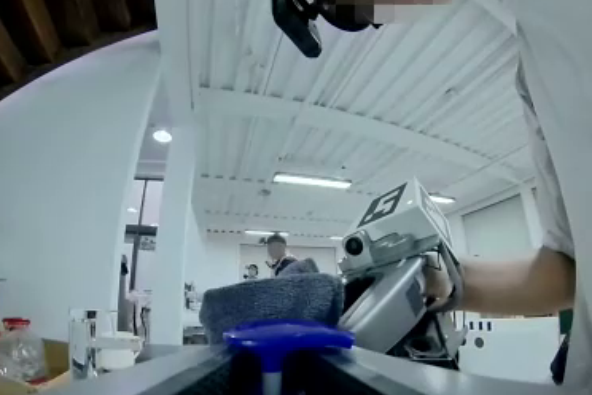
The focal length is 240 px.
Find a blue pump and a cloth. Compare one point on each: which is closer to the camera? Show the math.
Blue pump: pixel (276, 370), depth ≈ 8.5 cm
Cloth: pixel (271, 298), depth ≈ 11.0 cm
Compare the depths: 8.5 < 11.0
Closer: blue pump
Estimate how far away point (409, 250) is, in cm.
18.2
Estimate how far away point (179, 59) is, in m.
1.504
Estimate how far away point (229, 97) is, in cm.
214.2
